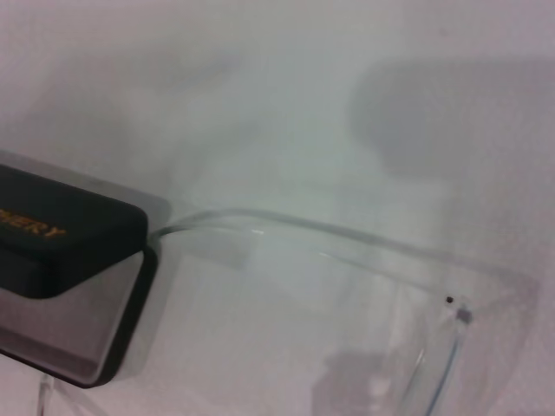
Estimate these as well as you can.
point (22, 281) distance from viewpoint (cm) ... 18.0
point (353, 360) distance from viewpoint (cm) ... 22.3
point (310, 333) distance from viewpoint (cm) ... 22.9
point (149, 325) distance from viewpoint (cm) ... 24.5
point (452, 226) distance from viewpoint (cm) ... 22.5
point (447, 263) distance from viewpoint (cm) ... 22.3
